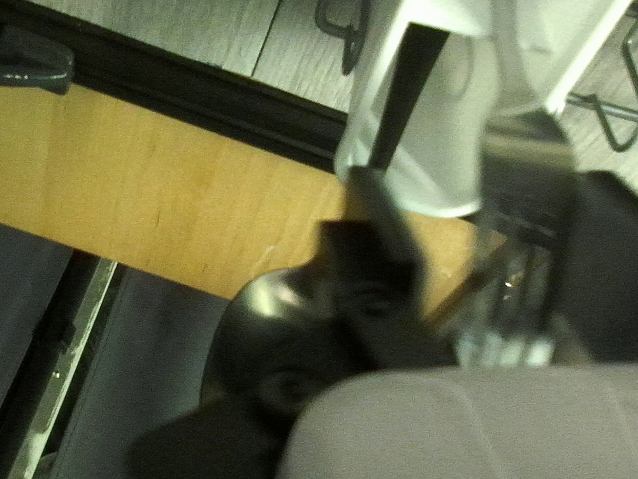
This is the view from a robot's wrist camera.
**Question:** How much distance separates the camera from the spot at (633, 182), in centimeters? Digits only.
**Answer:** 31.6

**Question:** Is the spot at (157, 88) nearer to the point the photo was taken from than the spot at (585, 263)? Write 1 for yes and 0 for no.
**Answer:** 0

**Question:** Relative to the spot at (147, 74), how far back does the spot at (238, 190) sit, in centimeters? Digits only.
**Answer:** 5.3

**Question:** Is the spot at (598, 184) nearer than 30cm to the camera or not? Write 1 for yes and 0 for no.
**Answer:** 1

**Question:** How far away from the viewer does the spot at (129, 70) sit, in centimeters? Digits only.
**Answer:** 28.5

**Question:** How far apart are the spot at (157, 88) and the spot at (238, 190) in real space, point to point, in centimeters? Digits only.
**Answer:** 7.1

